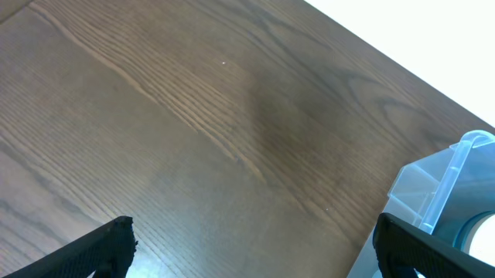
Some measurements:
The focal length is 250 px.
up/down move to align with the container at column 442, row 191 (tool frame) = 0.11 metres down
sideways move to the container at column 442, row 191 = 0.22 metres to the right
